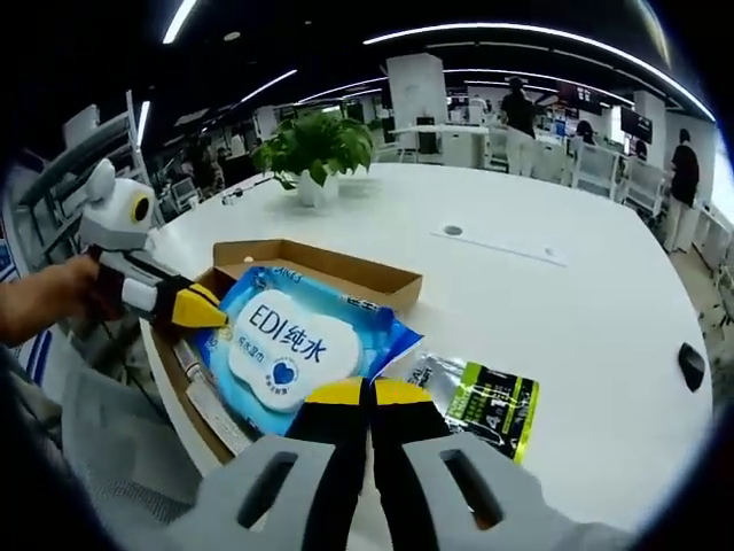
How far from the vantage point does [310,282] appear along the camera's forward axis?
0.569ft

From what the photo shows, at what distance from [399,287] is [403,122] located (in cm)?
570.7

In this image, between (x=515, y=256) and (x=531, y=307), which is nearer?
(x=531, y=307)

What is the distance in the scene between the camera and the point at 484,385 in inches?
8.68

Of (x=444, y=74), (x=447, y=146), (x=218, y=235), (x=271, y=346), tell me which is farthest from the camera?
(x=444, y=74)

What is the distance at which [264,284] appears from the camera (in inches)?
7.51

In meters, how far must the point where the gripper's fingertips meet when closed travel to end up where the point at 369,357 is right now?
0.013

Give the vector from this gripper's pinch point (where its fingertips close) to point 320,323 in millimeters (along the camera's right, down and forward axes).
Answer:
(-42, -22, 24)

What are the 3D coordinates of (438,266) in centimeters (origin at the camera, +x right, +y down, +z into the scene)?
(12.1, -0.7, 40.4)

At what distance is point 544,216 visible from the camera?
1.641 ft

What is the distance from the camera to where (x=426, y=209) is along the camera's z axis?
23.60 inches

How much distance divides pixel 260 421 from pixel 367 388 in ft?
0.265

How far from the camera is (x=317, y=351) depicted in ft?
0.452

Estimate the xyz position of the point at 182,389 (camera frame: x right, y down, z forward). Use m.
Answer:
(-0.208, 0.133, 0.187)

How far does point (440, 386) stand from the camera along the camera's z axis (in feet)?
0.760

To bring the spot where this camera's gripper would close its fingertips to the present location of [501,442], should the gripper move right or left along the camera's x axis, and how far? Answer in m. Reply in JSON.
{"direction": "right", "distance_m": 0.118}

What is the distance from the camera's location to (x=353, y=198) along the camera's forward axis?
29.43 inches

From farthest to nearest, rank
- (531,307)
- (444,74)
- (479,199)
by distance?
(444,74) > (479,199) > (531,307)

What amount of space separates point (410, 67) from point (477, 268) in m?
5.857

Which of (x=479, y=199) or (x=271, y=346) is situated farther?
(x=479, y=199)

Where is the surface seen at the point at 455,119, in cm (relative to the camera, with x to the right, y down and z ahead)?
(196.2, -339.2, 441.0)

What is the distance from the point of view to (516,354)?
243mm

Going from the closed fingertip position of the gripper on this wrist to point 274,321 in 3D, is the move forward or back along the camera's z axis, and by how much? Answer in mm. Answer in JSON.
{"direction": "forward", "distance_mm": 32}

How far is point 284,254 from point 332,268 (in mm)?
123

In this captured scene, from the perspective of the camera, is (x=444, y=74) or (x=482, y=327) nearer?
(x=482, y=327)

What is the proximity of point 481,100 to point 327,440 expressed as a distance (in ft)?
21.113

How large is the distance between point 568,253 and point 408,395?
493 mm
